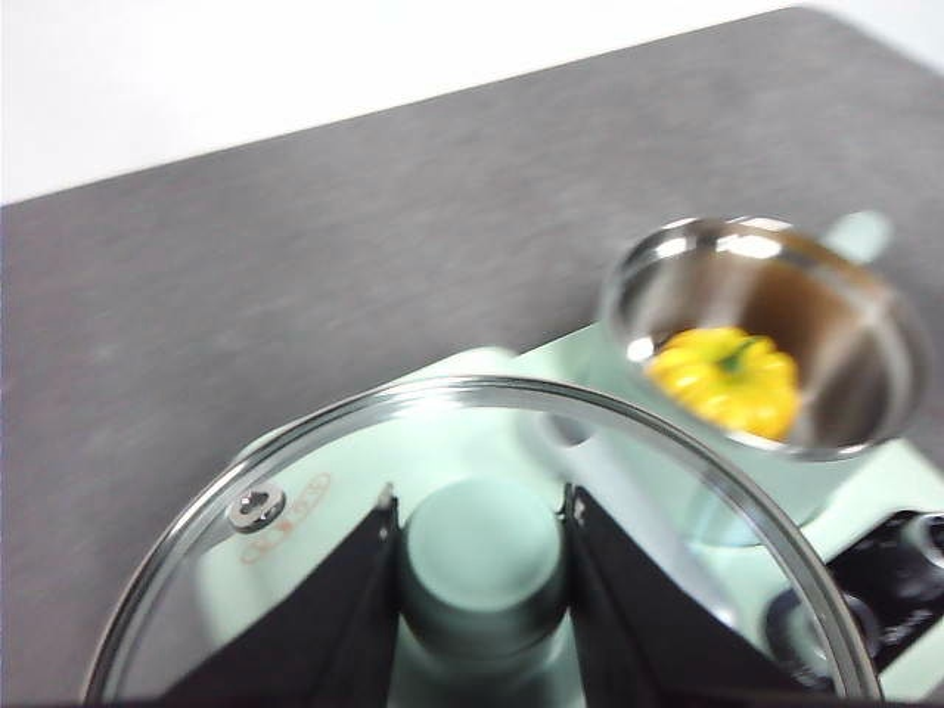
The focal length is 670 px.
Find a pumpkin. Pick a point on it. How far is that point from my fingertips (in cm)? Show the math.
Where the fingertips would meet: at (488, 515), depth ≈ 12.3 cm
Pumpkin: at (726, 381), depth ≈ 35.5 cm
Ahead = object depth - fingertip depth = 35.5 - 12.3 = 23.2 cm
Right of the fingertips ≈ 12.8 cm
Down from the fingertips ≈ -1.6 cm
Straight-line distance = √(ahead² + right² + down²) = √(23.2² + 12.8² + (-1.6)²) = 26.5 cm
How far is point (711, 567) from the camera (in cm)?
16.7
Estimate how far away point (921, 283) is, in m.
0.581
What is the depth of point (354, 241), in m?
0.558
